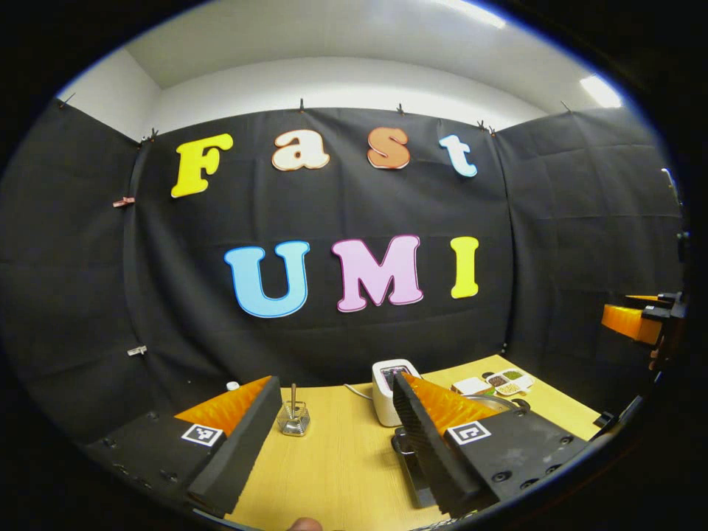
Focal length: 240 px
hey which is further back, the stick at (x=293, y=395) or point (x=479, y=276)
Format: JSON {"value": "point (x=479, y=276)"}
hey which is further back, point (x=443, y=159) or point (x=299, y=394)
Format: JSON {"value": "point (x=443, y=159)"}
hey which is further back, point (x=464, y=348) or point (x=202, y=377)
Format: JSON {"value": "point (x=464, y=348)"}
Measure how far point (x=202, y=377) and the stick at (x=293, y=395) are from each other. Report lengths in cm. Format: JSON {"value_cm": 52.0}
please estimate depth for point (x=144, y=211)
Report lengths in cm. Format: JSON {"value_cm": 73.4}
Next, the distance between point (x=339, y=233) and point (x=479, y=276). Report lengths in cm. Format: JSON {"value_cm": 67.7}
